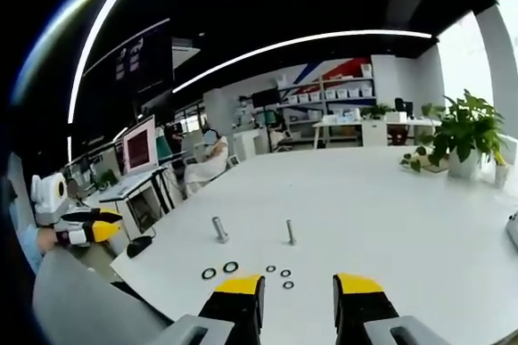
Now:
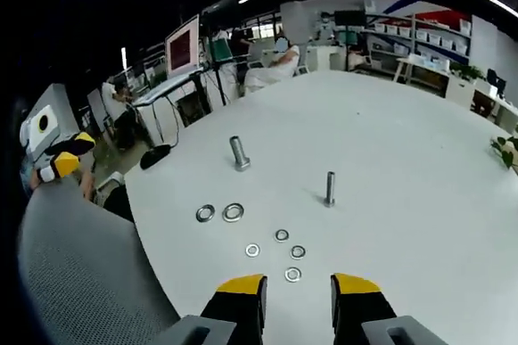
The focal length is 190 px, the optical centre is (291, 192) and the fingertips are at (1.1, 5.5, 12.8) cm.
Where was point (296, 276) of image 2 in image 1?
[290, 286]
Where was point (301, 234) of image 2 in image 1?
[284, 263]
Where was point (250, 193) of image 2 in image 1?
[238, 253]
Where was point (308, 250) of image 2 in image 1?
[293, 270]
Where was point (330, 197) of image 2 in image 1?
[292, 239]
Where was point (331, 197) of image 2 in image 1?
[293, 238]
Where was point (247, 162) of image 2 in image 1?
[226, 236]
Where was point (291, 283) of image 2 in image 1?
[289, 290]
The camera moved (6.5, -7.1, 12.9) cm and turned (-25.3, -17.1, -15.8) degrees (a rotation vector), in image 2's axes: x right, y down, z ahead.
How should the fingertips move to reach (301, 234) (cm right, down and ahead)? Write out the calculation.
Same point in image 1: (284, 263)
Lens distortion: too large to triangulate
Depth ≈ 24.6 cm
Right of the camera = (x − centre x) × depth / focal length = (301 − 291) × 24.6 / 190 = 1.3 cm
Down from the camera = (y − centre y) × depth / focal length = (234 − 192) × 24.6 / 190 = 5.4 cm
Offset = (right, down, depth) − fingertips = (1.3, 5.4, 24.6) − (1.1, 5.5, 12.8) = (0.2, -0.1, 11.8) cm
Would the fingertips close on that exact spot? no
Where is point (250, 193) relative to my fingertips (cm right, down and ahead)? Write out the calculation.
Same point in image 1: (238, 253)
Lens distortion: too large to triangulate
Depth ≈ 30.8 cm
Right of the camera = (x − centre x) × depth / focal length = (250 − 291) × 30.8 / 190 = -6.6 cm
Down from the camera = (y − centre y) × depth / focal length = (193 − 192) × 30.8 / 190 = 0.2 cm
Offset = (right, down, depth) − fingertips = (-6.6, 0.2, 30.8) − (1.1, 5.5, 12.8) = (-7.7, -5.3, 18.0) cm
Would the fingertips close on that exact spot? no
